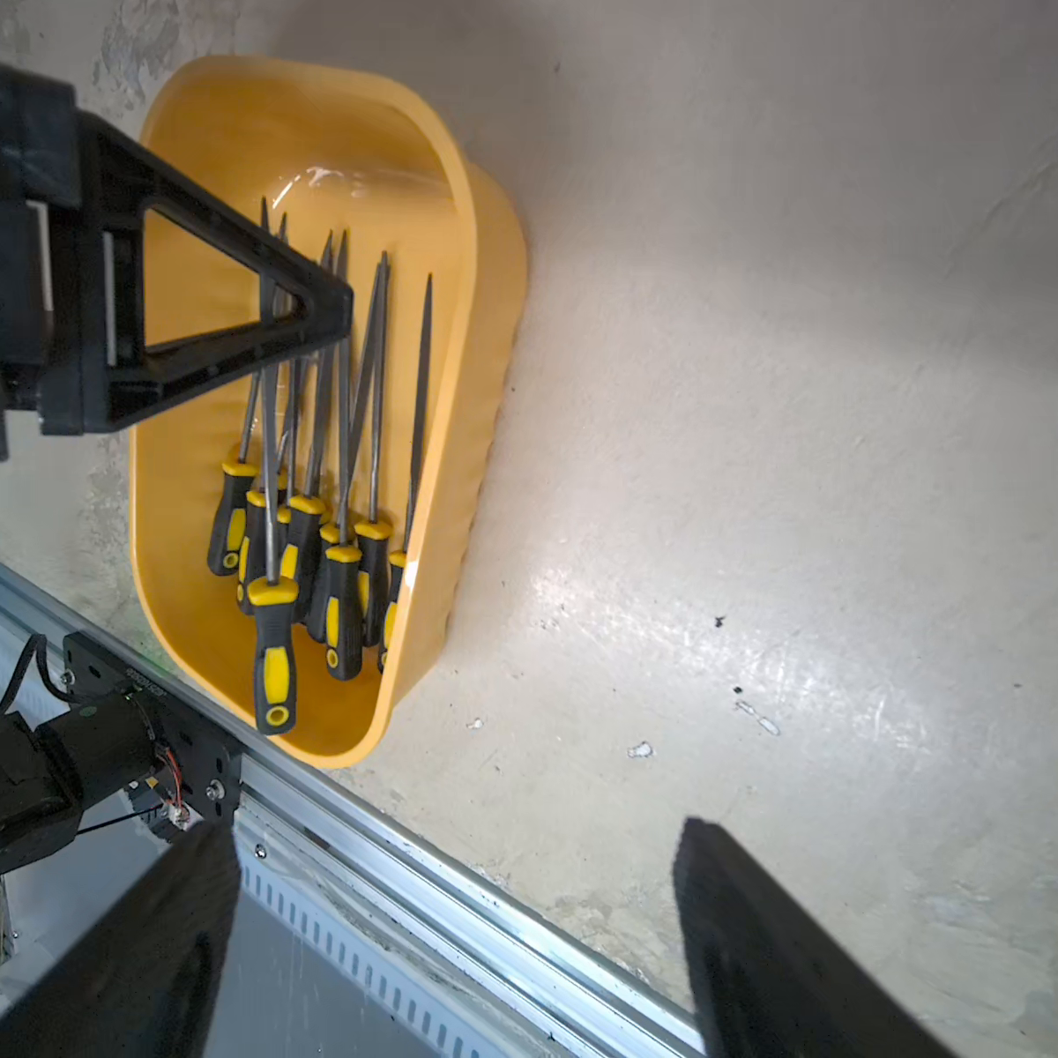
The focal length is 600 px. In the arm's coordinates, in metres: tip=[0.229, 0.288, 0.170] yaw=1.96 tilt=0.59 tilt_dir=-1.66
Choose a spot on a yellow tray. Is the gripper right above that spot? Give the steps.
Yellow tray: at (308, 137)
Spot straight below the gripper: (671, 589)
Offset right in the picture: about -0.162 m
Offset up in the picture: about 0.171 m
Picture right, in the arm's axes = (cos(yaw), sin(yaw)) = (cos(1.96), sin(1.96)) = (-0.379, 0.925)
Picture up, in the arm's axes = (-sin(yaw), cos(yaw)) = (-0.925, -0.379)
Move = offset right * picture right + offset up * picture up = -0.162 * (-0.379, 0.925) + 0.171 * (-0.925, -0.379) = (-0.097, -0.215) m
Target = tip + move = (0.229, 0.288) + (-0.097, -0.215) = (0.132, 0.073) m
Length of the move = sqrt((-0.097)^2 + (-0.215)^2) = 0.236 m
Lined up (within 0.02 m)? 0.236 >= 0.02, so no
